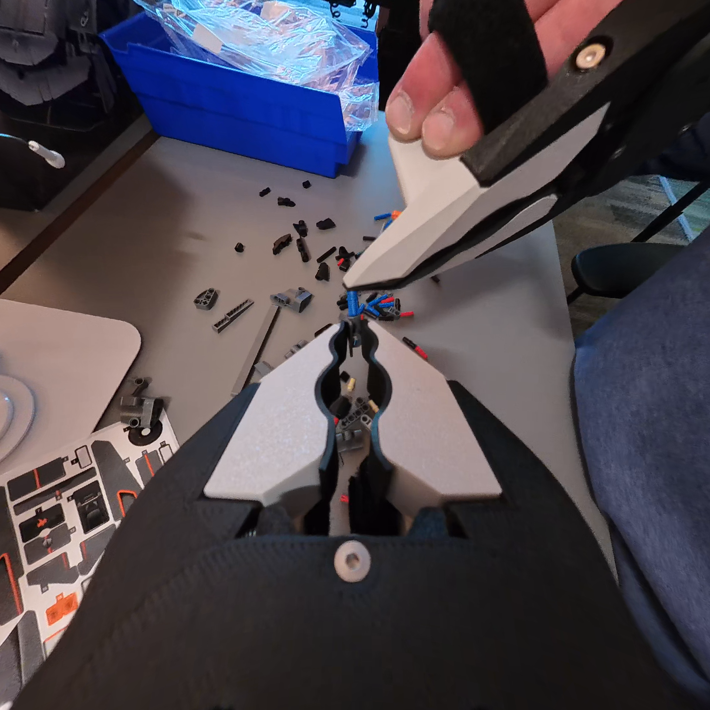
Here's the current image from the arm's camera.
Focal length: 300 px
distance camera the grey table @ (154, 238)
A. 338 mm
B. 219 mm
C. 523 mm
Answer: A
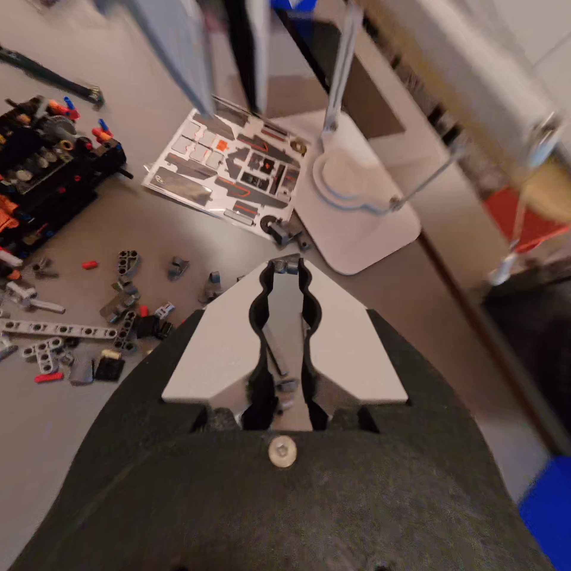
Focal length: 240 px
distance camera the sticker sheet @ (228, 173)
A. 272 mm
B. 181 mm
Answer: A
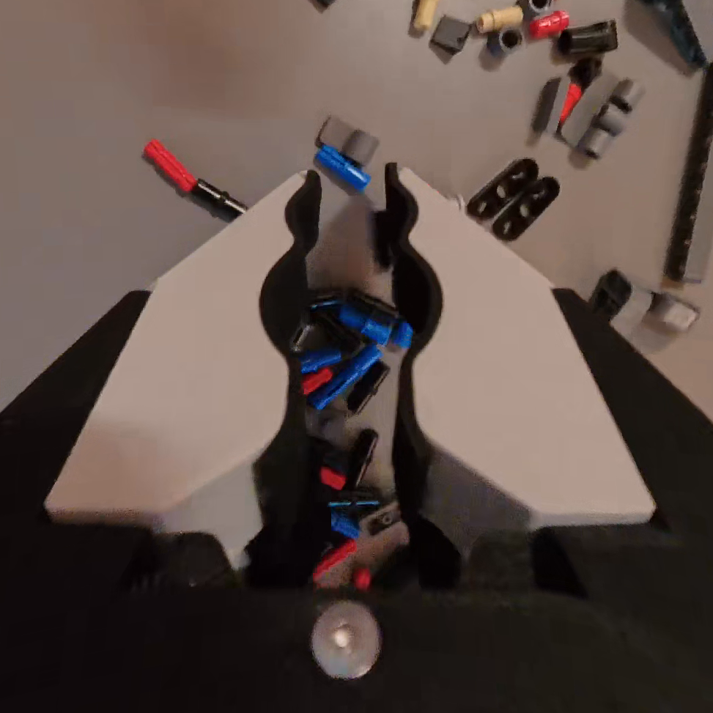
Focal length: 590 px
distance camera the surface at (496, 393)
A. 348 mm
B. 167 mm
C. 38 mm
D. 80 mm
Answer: D
